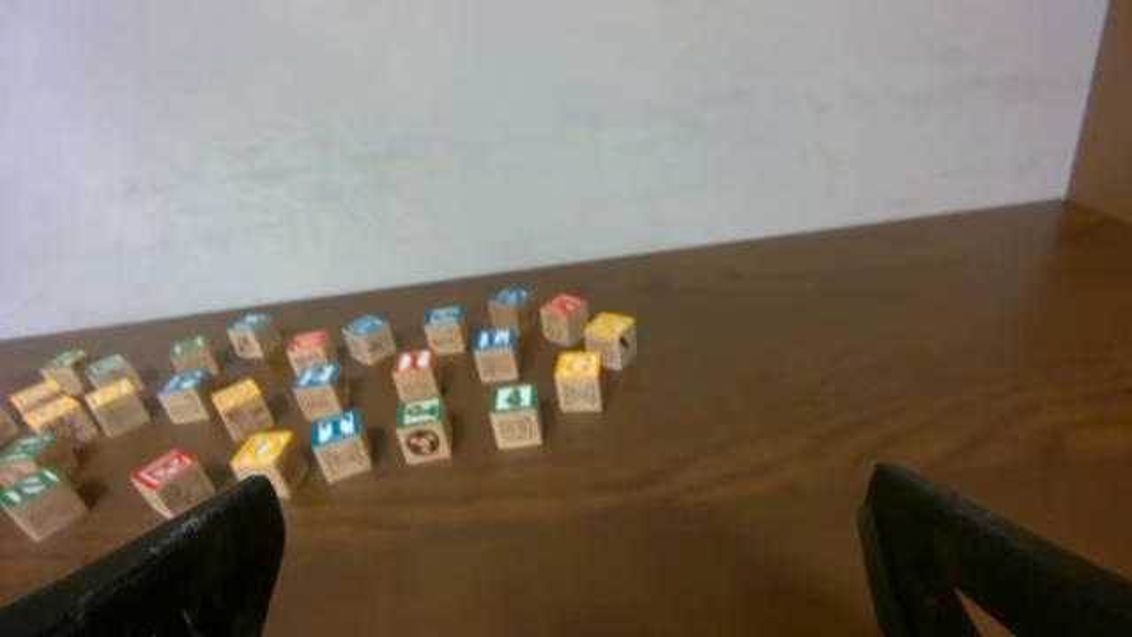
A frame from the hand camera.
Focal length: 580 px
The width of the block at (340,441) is 33 millimetres.
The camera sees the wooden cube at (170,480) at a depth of 348 millimetres.
